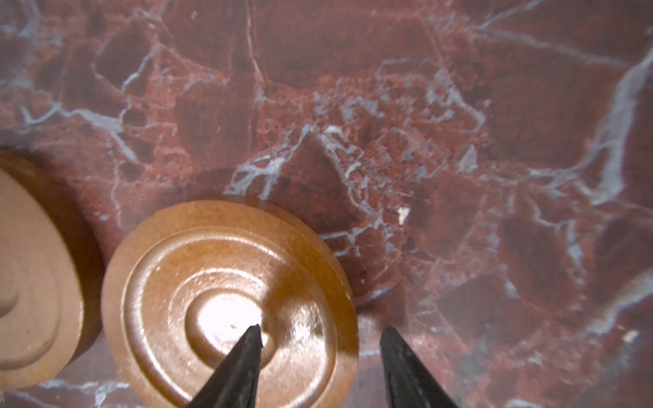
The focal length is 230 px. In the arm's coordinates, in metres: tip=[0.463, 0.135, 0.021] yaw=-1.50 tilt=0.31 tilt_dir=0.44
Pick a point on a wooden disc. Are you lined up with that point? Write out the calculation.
Wooden disc: at (218, 267)
Going straight down, the gripper lands at: (315, 337)
Gap right in the image ≈ -0.038 m
Gap up in the image ≈ 0.029 m
Image right, in the arm's axes = (cos(yaw), sin(yaw)) = (cos(-1.50), sin(-1.50)) = (0.071, -0.997)
Image up, in the arm's axes = (-sin(yaw), cos(yaw)) = (0.997, 0.071)
Move = gap right × image right + gap up × image up = -0.038 × (0.071, -0.997) + 0.029 × (0.997, 0.071) = (0.026, 0.040) m
Goal = tip + move = (0.463, 0.135) + (0.026, 0.040) = (0.489, 0.175) m
Length of the move = √(0.026² + 0.040²) = 0.048 m
Lined up (within 0.02 m)? 0.048 ≥ 0.02, so no
